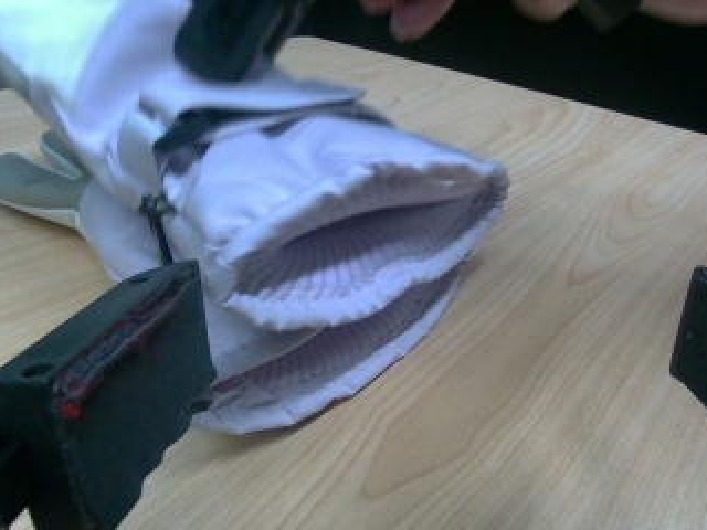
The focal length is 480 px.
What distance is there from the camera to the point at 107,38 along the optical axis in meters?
0.166

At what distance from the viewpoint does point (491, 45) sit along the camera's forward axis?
1.551 ft

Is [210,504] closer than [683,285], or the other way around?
[210,504]

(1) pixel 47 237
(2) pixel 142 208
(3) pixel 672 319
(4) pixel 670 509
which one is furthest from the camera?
(1) pixel 47 237

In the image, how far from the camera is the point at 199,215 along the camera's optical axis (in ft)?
0.451

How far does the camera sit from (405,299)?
17.2 centimetres

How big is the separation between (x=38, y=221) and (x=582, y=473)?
268 millimetres

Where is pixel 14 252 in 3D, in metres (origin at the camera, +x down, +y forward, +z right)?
(-0.006, 0.232, -0.154)

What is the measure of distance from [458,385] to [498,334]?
31 millimetres

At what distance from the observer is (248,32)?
0.523ft

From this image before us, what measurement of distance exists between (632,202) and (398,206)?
0.587ft

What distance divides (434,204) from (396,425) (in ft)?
0.246

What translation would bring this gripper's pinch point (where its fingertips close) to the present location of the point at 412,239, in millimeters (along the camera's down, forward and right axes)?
(-16, 54, 1)

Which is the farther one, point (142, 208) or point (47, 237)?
point (47, 237)

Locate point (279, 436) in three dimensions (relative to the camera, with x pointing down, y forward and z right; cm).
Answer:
(5.2, 14.8, -2.2)

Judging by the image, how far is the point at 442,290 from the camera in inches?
7.45

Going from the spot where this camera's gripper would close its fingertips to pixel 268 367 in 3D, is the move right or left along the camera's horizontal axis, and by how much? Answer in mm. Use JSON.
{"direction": "left", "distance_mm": 45}

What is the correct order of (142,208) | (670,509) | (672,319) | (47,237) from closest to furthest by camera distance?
1. (670,509)
2. (142,208)
3. (672,319)
4. (47,237)

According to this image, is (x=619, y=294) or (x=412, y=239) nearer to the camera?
(x=412, y=239)

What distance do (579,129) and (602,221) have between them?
0.136m

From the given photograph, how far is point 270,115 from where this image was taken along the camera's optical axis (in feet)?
0.531

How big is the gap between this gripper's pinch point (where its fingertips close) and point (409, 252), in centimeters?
5.5

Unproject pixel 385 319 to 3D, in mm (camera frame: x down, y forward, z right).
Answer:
(19, 168, 12)

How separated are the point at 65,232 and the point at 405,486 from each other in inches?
8.10

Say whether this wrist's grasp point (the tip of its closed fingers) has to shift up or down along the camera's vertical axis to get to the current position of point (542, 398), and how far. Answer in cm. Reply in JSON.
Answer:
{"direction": "down", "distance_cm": 3.7}

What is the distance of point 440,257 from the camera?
0.569 ft

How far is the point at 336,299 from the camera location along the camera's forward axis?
0.145 meters
